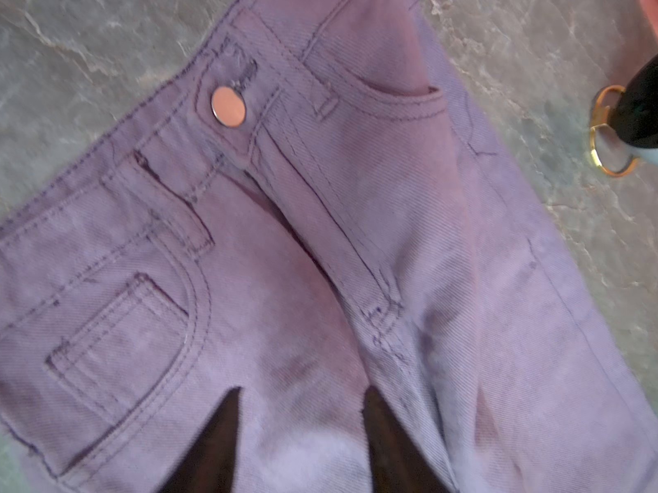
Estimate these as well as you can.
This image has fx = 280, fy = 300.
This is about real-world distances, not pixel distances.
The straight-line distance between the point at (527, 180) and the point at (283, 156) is 20 centimetres.
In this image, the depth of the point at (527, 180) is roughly 23 centimetres.
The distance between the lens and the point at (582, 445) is 25 centimetres.
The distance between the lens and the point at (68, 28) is 13 centimetres.
